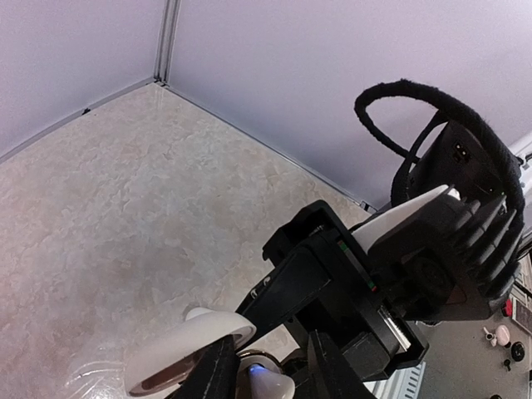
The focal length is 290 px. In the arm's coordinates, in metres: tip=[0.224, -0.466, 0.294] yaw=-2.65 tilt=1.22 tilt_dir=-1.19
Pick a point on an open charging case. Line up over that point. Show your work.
Open charging case: pixel (188, 344)
Spot straight below the gripper: (266, 348)
Offset right in the picture ≈ -0.028 m
Offset up in the picture ≈ -0.003 m
Picture right, in the arm's axes = (cos(yaw), sin(yaw)) = (cos(-2.65), sin(-2.65)) = (-0.882, -0.472)
Picture up, in the arm's axes = (-sin(yaw), cos(yaw)) = (0.472, -0.882)
Move = offset right × picture right + offset up × picture up = -0.028 × (-0.882, -0.472) + (-0.003) × (0.472, -0.882) = (0.023, 0.016) m
Target = tip + move = (0.224, -0.466) + (0.023, 0.016) = (0.247, -0.450) m
Distance to move = √(0.023² + 0.016²) = 0.028 m
Lined up already (within 0.02 m)? 0.028 ≥ 0.02, so no
